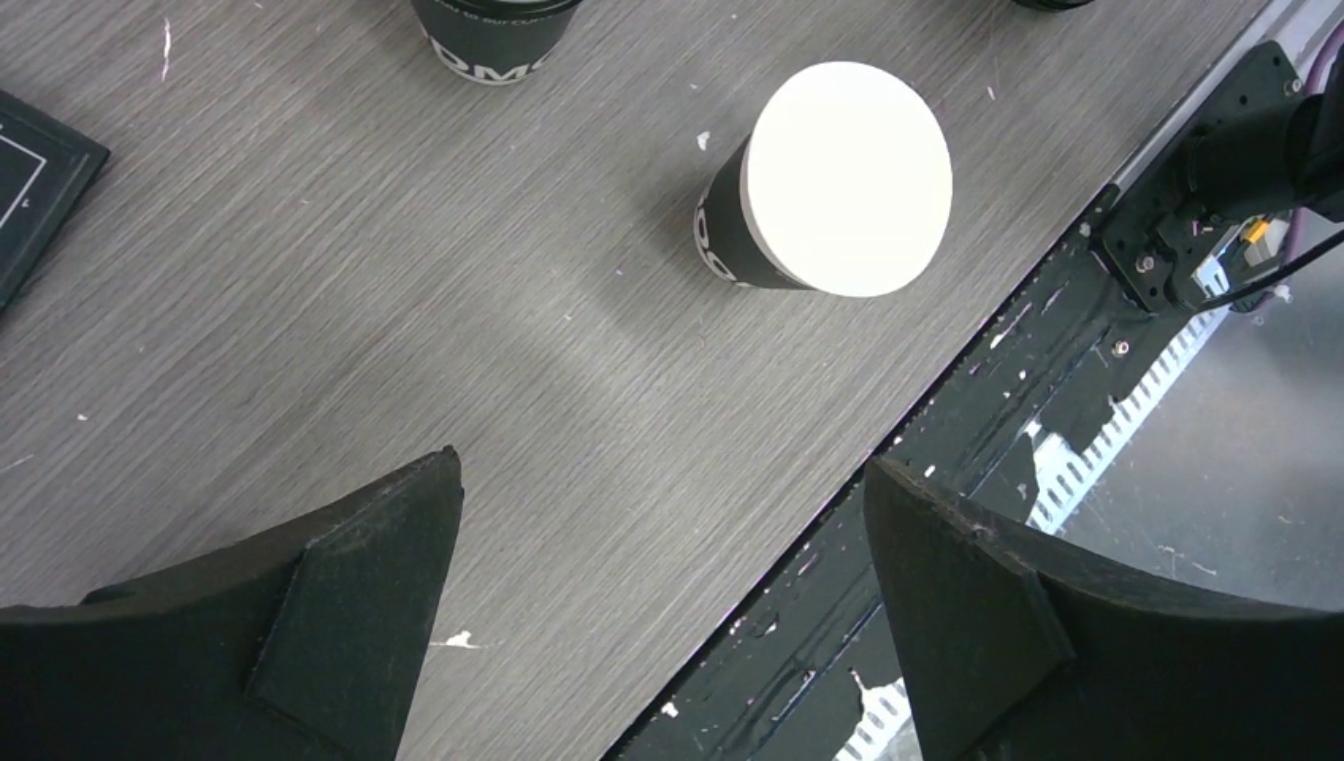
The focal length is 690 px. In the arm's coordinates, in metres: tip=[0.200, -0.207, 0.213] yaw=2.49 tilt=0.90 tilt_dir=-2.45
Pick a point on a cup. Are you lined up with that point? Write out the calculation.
Cup: pixel (823, 210)
Where the gripper would land if it went straight down: (556, 420)
Error right in the image: about 0.086 m
Error up in the image: about 0.083 m
Image right, in the arm's axes = (cos(yaw), sin(yaw)) = (cos(2.49), sin(2.49)) = (-0.795, 0.606)
Image up, in the arm's axes = (-sin(yaw), cos(yaw)) = (-0.606, -0.795)
Move = error right * image right + error up * image up = 0.086 * (-0.795, 0.606) + 0.083 * (-0.606, -0.795) = (-0.119, -0.014) m
Goal = tip + move = (0.200, -0.207) + (-0.119, -0.014) = (0.081, -0.221) m
Length of the move = sqrt((-0.119)^2 + (-0.014)^2) = 0.120 m
Lined up (within 0.02 m)? 0.120 >= 0.02, so no
